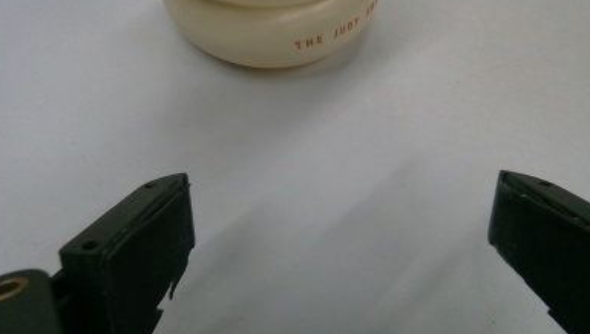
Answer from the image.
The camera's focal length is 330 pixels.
(1) dist the point at (564, 158) to the point at (409, 252)?
A) 13.5 cm
B) 8.2 cm
Solution: B)
(2) What distance separates the point at (570, 161) from the camera?
A) 24.3 cm
B) 7.5 cm
C) 13.5 cm
Solution: C)
(3) Could you estimate how far the point at (564, 158) is from the camera?
A) 26.2 cm
B) 13.5 cm
Solution: B)
(4) I want the one farther from the camera, the point at (523, 126) or the point at (150, 37).
A) the point at (523, 126)
B) the point at (150, 37)
Solution: B)
(5) If I'm looking through this camera, how far away is the point at (409, 252)?
A) 11.9 cm
B) 62.1 cm
C) 20.7 cm
D) 35.8 cm
Solution: A)
(6) How far is the point at (500, 285) from the point at (150, 37)?
A) 18.7 cm
B) 10.6 cm
C) 6.0 cm
D) 32.9 cm
Solution: A)
(7) Distance of the point at (23, 236) from the lens?
A) 7.2 cm
B) 12.4 cm
Solution: B)
(8) I want to know how far the point at (500, 285) is from the camera.
A) 11.3 cm
B) 16.8 cm
Solution: A)
